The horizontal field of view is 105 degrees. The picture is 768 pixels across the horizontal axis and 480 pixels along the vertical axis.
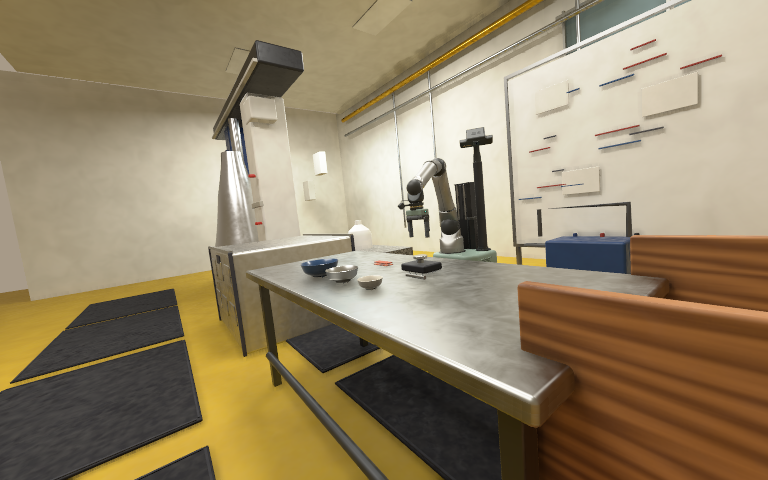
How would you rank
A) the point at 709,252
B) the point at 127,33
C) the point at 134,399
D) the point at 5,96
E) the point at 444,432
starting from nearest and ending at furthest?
the point at 709,252 → the point at 444,432 → the point at 134,399 → the point at 127,33 → the point at 5,96

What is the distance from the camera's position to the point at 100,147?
6.411 meters

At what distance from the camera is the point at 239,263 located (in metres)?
2.388

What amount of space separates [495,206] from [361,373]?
454.2cm

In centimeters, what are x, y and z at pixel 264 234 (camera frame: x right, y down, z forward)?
(-169.7, -7.8, 422.0)

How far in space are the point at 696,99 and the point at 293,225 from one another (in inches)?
167.46

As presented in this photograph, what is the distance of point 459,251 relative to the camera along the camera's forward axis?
1787mm

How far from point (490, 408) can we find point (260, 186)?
12.542ft

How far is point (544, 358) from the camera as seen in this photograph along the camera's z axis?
532 mm

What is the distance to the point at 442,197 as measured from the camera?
5.627 feet

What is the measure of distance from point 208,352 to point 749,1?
4415mm

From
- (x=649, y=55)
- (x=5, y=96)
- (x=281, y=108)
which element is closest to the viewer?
(x=649, y=55)

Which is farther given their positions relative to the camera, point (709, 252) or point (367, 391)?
point (367, 391)

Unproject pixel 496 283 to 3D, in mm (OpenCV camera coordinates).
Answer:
(395, 153, 1044)

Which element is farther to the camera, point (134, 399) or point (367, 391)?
point (134, 399)

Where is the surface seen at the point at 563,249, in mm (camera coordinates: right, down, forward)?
(1452, 77, 2404)

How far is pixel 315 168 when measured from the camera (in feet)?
25.898

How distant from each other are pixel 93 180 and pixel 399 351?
337.92 inches

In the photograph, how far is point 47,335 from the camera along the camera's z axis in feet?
11.525

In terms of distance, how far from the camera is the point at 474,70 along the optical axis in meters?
5.563

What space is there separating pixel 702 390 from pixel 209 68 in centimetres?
784.3

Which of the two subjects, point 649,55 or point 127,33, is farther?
point 127,33

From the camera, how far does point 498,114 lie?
5306mm
